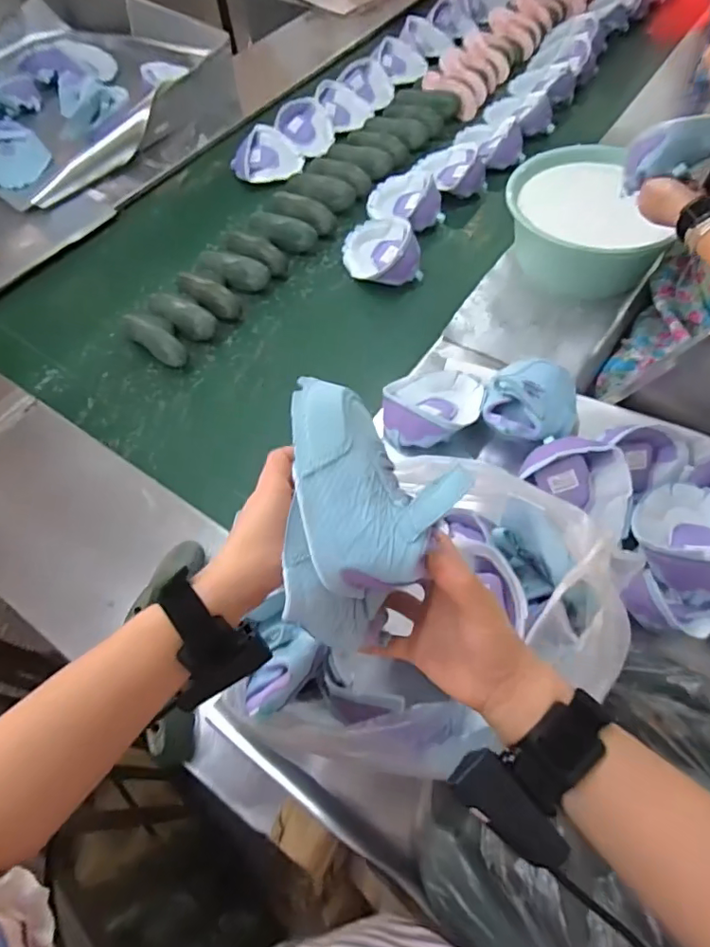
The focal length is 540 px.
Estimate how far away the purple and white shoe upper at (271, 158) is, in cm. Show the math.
Endpoints: (230, 163), (304, 163)
Physical size ≈ 16.8 cm
Size in pixels = 304 - 230 = 74 px
Depth = focal length · physical size / size in pixels = 540 · 16.8 / 74 = 122.6 cm
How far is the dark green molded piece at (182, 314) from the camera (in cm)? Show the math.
Endpoints: (150, 295), (214, 337)
Physical size ≈ 13.7 cm
Size in pixels = √((214 - 150)² + (337 - 295)²) = 77 px
Depth = focal length · physical size / size in pixels = 540 · 13.7 / 77 = 96.1 cm
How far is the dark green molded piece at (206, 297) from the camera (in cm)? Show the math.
Endpoints: (179, 274), (240, 318)
Physical size ≈ 14.1 cm
Size in pixels = √((240 - 179)² + (318 - 274)²) = 75 px
Depth = focal length · physical size / size in pixels = 540 · 14.1 / 75 = 101.5 cm
